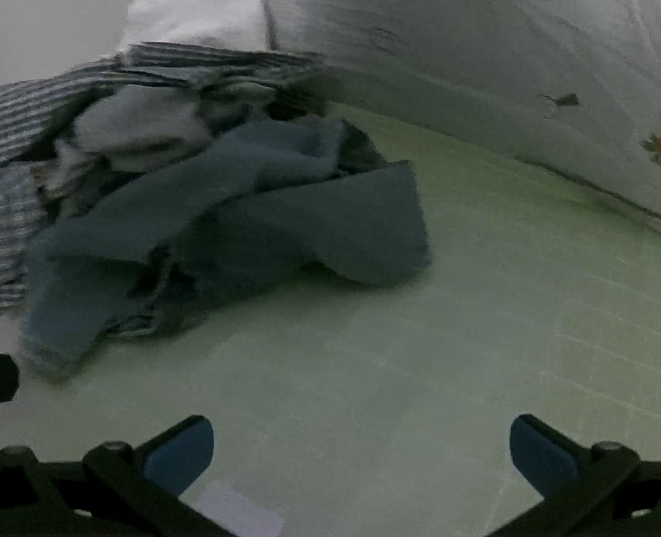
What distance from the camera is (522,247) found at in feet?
1.402

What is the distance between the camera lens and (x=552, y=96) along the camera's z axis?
1.335ft

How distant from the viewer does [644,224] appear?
0.435 m

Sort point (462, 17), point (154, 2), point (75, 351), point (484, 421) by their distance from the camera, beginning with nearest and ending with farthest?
1. point (484, 421)
2. point (75, 351)
3. point (462, 17)
4. point (154, 2)

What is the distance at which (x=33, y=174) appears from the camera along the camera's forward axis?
1.153 feet

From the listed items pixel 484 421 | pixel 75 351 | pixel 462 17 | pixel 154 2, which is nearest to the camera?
pixel 484 421

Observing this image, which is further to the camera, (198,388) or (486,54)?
(486,54)

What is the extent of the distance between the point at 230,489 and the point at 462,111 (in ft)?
1.488

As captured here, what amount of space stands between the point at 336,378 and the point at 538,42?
36.3 centimetres

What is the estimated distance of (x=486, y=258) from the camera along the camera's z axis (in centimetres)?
41.6

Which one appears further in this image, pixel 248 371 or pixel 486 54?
pixel 486 54

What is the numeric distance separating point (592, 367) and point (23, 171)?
51.5 cm

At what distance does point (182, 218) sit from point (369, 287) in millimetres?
167

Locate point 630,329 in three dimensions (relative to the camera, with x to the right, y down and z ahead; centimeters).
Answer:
(25.9, 4.9, 33.5)

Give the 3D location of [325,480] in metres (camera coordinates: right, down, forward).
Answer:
(-0.005, 0.130, 0.261)

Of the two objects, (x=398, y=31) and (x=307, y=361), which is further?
(x=398, y=31)

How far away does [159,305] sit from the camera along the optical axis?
0.359 meters

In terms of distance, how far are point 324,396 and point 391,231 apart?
0.146 m

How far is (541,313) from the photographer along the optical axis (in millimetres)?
357

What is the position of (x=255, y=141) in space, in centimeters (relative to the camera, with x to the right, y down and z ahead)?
(-6.4, -10.6, 37.3)

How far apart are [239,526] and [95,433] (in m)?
0.135

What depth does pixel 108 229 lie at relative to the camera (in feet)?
1.078

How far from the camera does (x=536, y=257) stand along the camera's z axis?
0.415 meters
